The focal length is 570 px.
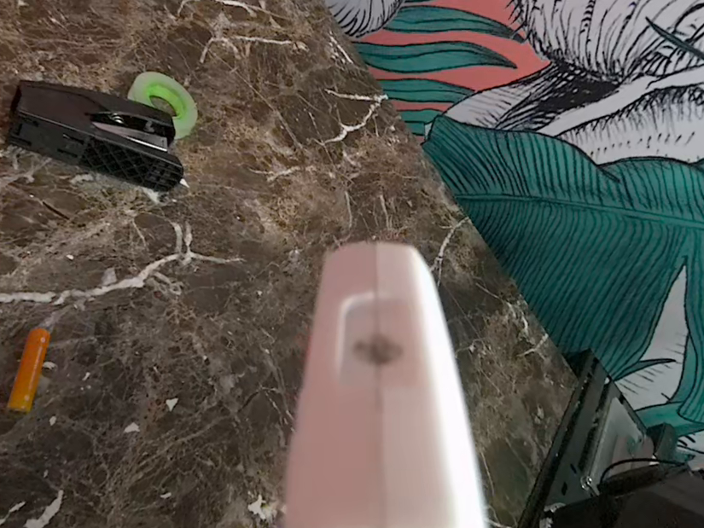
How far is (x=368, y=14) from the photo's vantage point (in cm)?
79.2

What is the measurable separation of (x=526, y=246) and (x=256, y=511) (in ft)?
1.75

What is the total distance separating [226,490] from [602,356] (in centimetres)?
58.1

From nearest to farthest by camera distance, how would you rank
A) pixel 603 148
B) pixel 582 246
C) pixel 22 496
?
pixel 22 496
pixel 603 148
pixel 582 246

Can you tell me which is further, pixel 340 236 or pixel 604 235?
pixel 604 235

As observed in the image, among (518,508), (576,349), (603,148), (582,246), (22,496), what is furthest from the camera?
(576,349)

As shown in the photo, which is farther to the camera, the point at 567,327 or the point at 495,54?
the point at 567,327

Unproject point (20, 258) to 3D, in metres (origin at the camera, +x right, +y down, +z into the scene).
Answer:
(-0.188, -0.002, 0.338)

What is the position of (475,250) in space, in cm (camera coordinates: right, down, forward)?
(15.1, -1.5, 68.8)

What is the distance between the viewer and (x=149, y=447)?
0.33 m

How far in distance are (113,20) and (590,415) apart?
62.2cm

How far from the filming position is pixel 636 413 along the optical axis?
0.76 meters

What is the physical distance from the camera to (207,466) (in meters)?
0.35

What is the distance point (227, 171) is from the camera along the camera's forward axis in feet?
1.57

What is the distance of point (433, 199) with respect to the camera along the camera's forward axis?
0.68 meters

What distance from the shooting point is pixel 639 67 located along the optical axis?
0.63 metres

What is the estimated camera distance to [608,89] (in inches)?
25.89

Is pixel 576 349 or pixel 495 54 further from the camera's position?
pixel 576 349

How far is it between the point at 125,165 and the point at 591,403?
0.57 meters

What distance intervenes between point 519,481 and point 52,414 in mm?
406

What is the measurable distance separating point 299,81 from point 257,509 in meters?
0.41

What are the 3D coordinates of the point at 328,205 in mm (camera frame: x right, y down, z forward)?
(-21, -51, 544)

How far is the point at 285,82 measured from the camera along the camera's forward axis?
0.59 meters
